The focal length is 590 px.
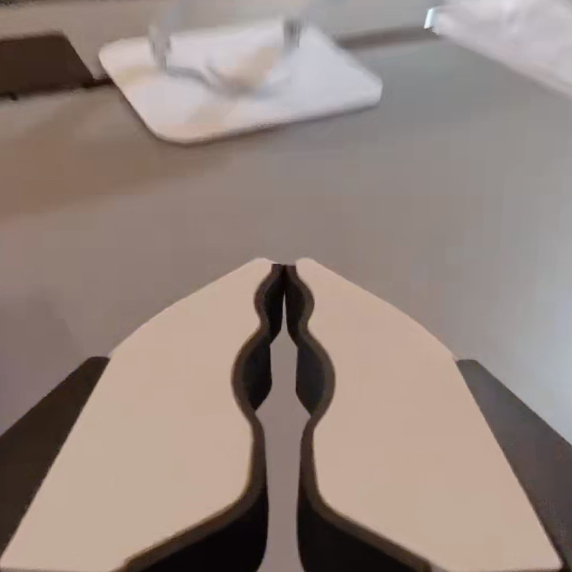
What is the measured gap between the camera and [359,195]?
44.5 centimetres

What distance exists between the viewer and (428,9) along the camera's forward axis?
0.711 meters

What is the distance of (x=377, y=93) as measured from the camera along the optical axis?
1.794ft

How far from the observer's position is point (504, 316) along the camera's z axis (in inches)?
14.61

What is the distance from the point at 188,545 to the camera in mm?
66

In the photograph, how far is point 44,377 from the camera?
30.7 cm

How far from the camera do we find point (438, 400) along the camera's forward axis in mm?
85

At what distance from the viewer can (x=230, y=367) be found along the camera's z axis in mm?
92

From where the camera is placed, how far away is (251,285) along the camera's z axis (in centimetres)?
11.3
